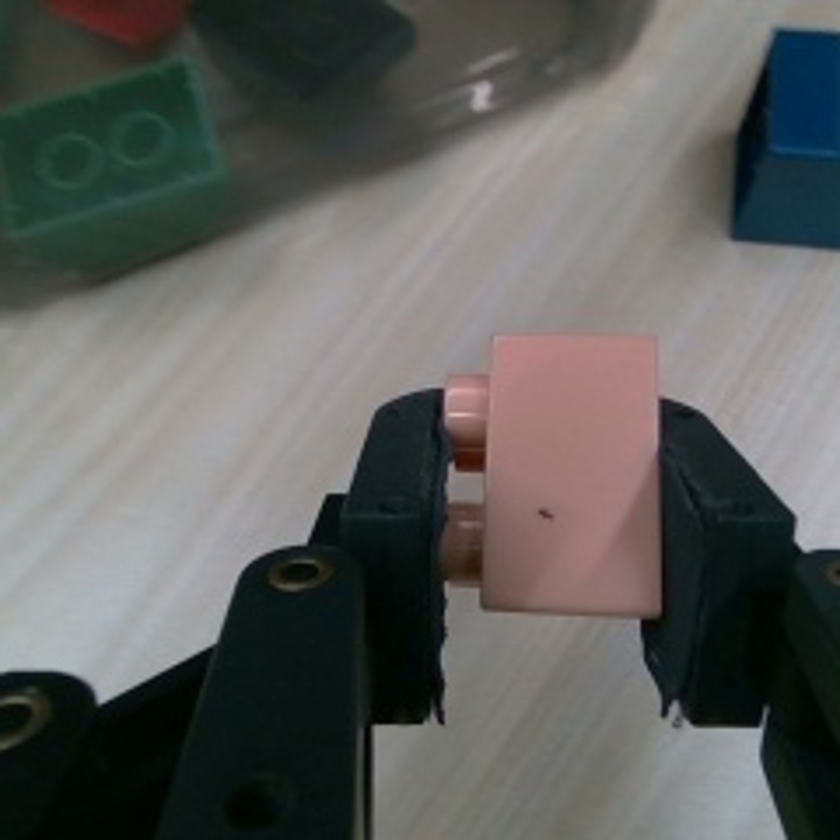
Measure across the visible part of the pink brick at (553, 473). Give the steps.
Physical size ≈ 3.4 cm
Edge pixels: (553, 337), (553, 610)
Size in the image = 610 − 337 = 273 px
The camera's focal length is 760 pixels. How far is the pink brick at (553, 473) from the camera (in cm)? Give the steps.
Depth = focal length × physical size / size in the image = 760 × 3.4 / 273 = 9.5 cm
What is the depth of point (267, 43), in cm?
14.3
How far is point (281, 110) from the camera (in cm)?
16.0
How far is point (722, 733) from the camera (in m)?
0.14
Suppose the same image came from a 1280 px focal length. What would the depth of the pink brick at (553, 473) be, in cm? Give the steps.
Depth = focal length × physical size / size in the image = 1280 × 3.4 / 273 = 15.9 cm
